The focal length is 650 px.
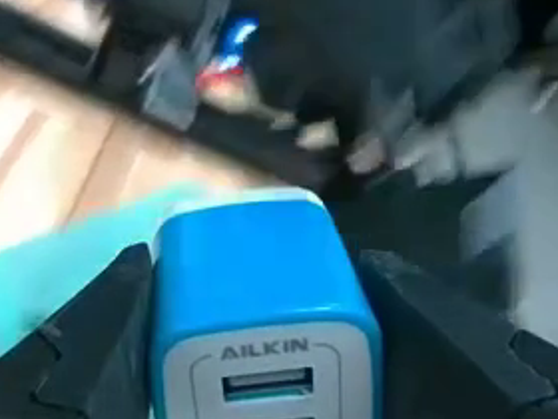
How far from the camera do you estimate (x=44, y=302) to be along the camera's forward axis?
37.5 centimetres

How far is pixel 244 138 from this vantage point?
67.1cm

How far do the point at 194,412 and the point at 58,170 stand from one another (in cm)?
48.2

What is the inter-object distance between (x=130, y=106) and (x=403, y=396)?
568mm

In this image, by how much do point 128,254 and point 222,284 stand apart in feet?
0.071

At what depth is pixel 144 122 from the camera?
2.060 feet

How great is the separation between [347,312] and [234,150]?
0.575m

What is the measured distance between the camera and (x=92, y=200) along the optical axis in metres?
0.525

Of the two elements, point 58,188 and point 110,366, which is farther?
point 58,188

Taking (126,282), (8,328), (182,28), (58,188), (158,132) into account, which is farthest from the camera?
(158,132)

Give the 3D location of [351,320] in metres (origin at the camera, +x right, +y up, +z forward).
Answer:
(0.009, -0.014, 0.084)

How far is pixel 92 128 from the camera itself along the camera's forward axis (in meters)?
0.589

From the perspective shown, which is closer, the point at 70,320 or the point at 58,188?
the point at 70,320

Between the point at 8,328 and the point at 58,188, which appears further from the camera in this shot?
the point at 58,188

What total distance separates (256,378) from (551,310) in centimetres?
278.7

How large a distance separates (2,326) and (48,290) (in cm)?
3.3

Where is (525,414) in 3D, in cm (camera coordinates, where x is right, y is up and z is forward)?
(2.2, -1.9, 6.3)

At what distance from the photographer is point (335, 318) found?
83mm

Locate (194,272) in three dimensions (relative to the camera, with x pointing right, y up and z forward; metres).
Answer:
(-0.012, -0.009, 0.091)

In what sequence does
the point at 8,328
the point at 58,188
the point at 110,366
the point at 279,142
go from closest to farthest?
the point at 110,366 < the point at 8,328 < the point at 58,188 < the point at 279,142

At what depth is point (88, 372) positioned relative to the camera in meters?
0.064

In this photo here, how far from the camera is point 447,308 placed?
0.282 ft

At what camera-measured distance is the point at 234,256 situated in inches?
3.69
